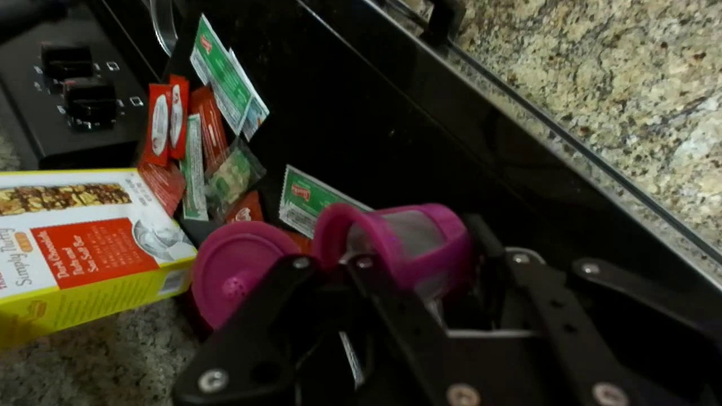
Depth estimate for the little pink bottle at (414, 237), please.
A: 89mm B: 56mm C: 140mm
C
Which is nearer in depth, pixel (525, 268) or pixel (586, 320)?
A: pixel (586, 320) B: pixel (525, 268)
A
which is deeper pixel (334, 286) or pixel (553, 71)
A: pixel (334, 286) B: pixel (553, 71)
B
Along the viewing direction, how far away is pixel (593, 131)?
A: 458mm B: 731mm
A
